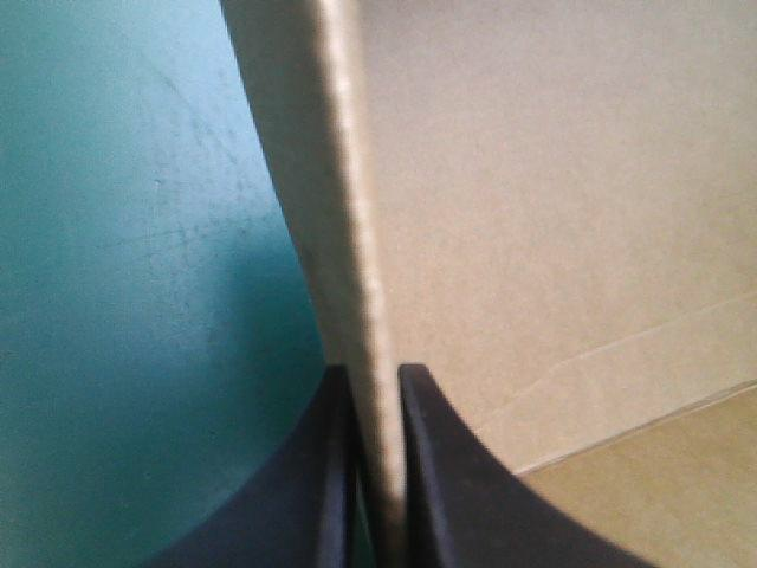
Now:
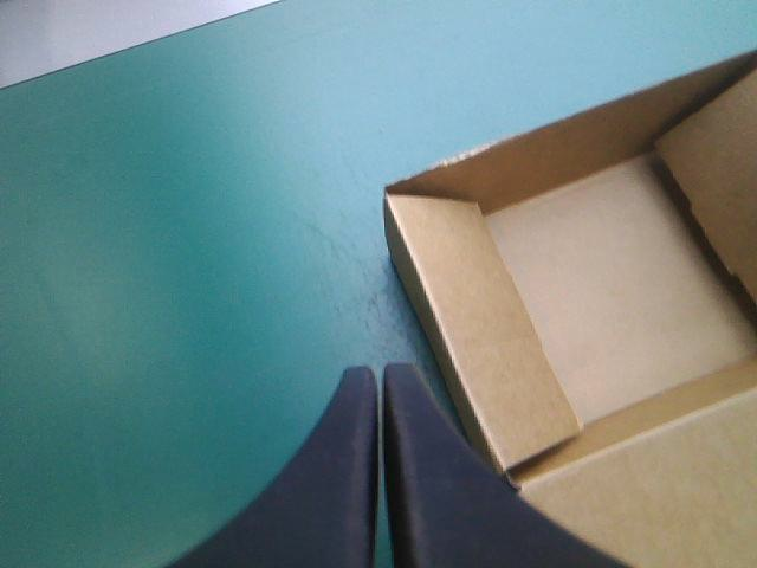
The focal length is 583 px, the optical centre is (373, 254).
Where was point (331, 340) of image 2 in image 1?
[163, 280]
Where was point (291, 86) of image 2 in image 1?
out of view
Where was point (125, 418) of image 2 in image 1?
out of view
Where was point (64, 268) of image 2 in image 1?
out of view
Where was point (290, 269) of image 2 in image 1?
[109, 143]
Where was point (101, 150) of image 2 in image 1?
out of view
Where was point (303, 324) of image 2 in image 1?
[116, 245]
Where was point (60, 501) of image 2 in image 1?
out of view
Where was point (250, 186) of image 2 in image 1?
out of view
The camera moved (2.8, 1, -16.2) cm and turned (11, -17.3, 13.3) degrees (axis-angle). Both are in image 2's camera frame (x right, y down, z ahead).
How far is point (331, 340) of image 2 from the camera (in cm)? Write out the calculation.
Match in image 1: (163, 280)
Lens distortion: small
Without the rotation = (163, 280) rotated by (-11, 17.3, -13.3) degrees = (367, 417)
Parallax in y = 417 − 340 = 77 px
Pixels from centre = 417 − 254 = 163 px
Depth = (focal length × move down − pixels from centre × move ahead) / parallax = (583 × 1 − 163 × (-16.2)) / 77 = (583 − (-2640.6)) / 77 = 3223.6 / 77 = 41.9 cm
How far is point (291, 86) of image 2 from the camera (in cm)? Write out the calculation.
Match in image 1: out of view, so can't triangulate
Depth by eye ≈ 49.1 cm
